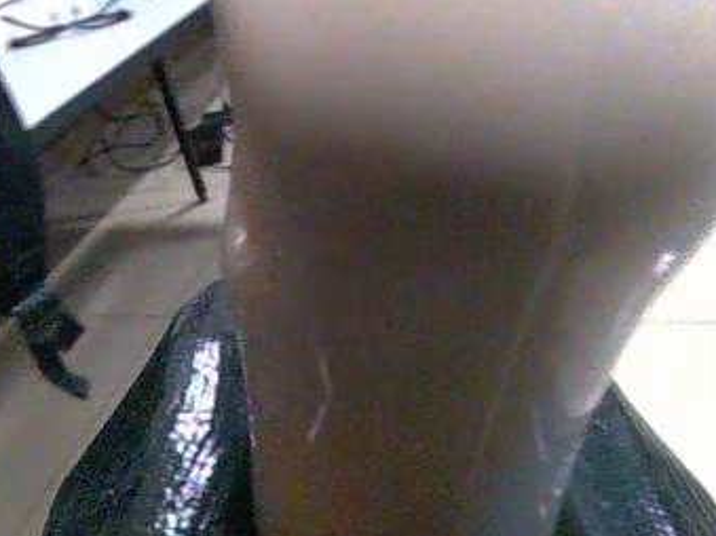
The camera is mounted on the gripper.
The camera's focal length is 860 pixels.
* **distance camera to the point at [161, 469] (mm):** 59
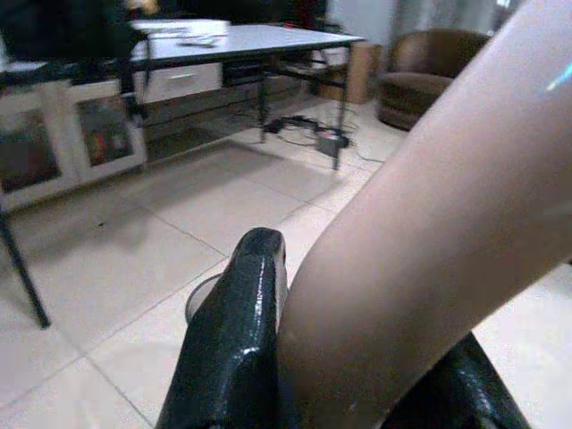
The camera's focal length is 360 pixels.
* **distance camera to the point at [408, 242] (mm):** 68
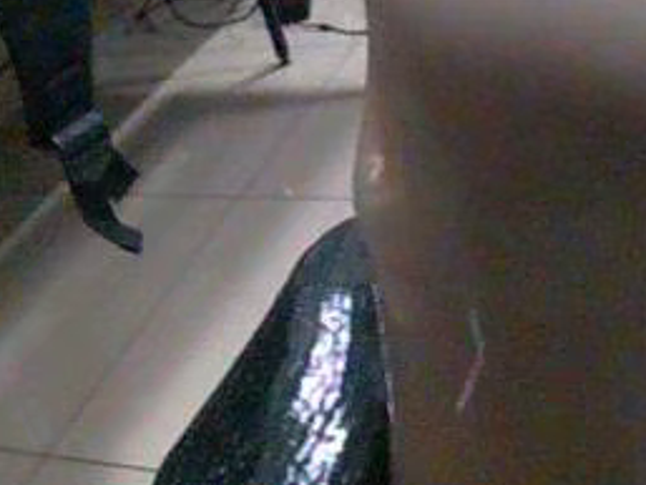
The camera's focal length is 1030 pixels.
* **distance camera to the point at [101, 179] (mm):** 560
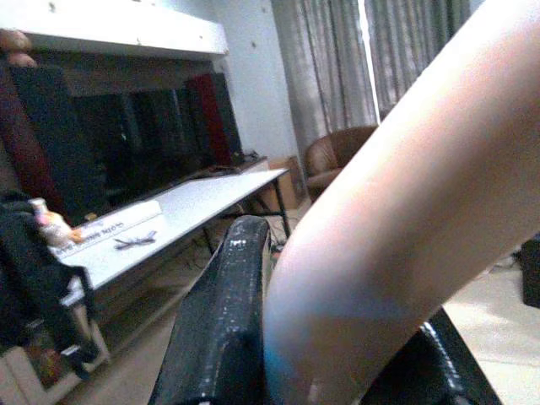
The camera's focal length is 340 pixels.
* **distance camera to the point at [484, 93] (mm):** 54
